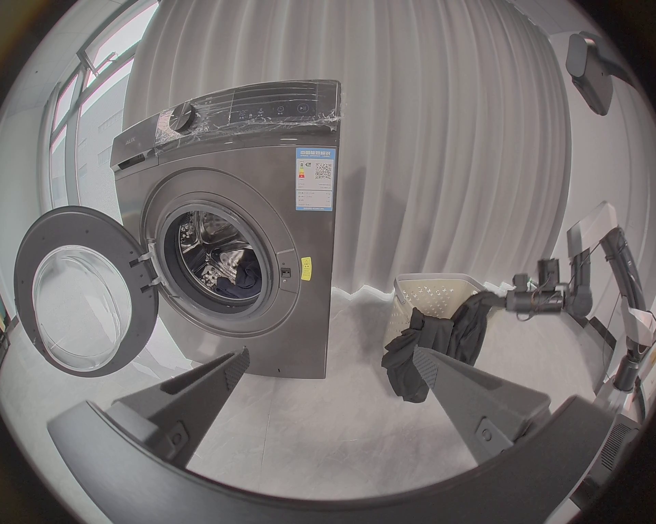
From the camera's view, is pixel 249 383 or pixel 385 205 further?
pixel 385 205

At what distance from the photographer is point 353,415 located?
46.6cm

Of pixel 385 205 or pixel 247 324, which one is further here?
pixel 385 205

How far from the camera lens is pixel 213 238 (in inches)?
25.77

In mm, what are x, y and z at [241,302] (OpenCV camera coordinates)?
(-259, 121, 494)

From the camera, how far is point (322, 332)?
45.3 cm

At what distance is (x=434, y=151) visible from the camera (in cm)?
72.5

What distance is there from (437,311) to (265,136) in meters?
0.872

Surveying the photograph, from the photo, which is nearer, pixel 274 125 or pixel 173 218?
pixel 274 125

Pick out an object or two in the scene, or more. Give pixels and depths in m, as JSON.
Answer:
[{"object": "dark garment", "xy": [249, 278], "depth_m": 0.588}]

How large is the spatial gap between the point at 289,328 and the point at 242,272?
1.146 feet

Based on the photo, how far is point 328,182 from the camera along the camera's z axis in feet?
0.956

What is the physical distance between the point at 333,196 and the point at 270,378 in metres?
0.661

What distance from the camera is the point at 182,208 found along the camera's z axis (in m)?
0.306

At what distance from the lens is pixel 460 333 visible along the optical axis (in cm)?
40.8

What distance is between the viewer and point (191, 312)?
1.460 feet

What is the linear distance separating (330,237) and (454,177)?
0.903 metres

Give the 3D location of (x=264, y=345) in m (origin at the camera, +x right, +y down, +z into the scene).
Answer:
(-0.187, 0.251, 0.482)
